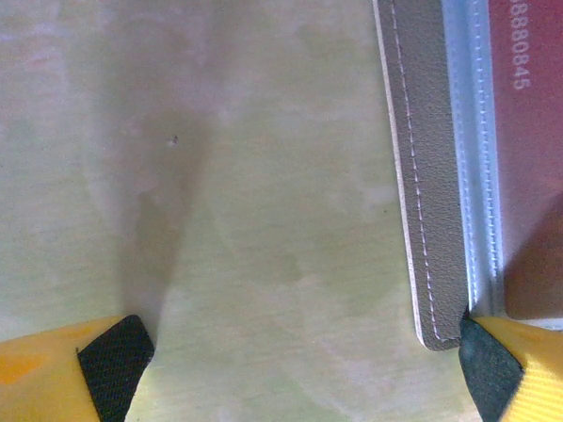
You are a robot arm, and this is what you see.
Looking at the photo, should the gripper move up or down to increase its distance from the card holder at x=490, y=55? down
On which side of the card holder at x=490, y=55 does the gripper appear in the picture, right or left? left
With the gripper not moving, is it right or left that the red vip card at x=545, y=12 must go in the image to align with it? left
